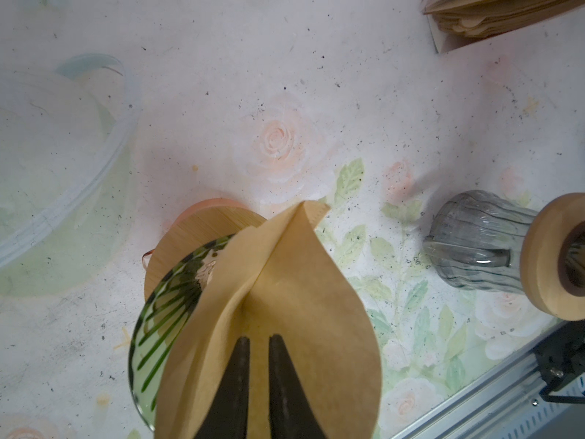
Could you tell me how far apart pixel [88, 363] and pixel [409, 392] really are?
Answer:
37.9 centimeters
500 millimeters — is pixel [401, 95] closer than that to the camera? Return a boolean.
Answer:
true
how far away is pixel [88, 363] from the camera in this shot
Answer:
22.8 centimeters
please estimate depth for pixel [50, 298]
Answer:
21.1 centimeters
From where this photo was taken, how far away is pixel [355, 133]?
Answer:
28.1 centimeters
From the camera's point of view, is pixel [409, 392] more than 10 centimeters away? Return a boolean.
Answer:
true
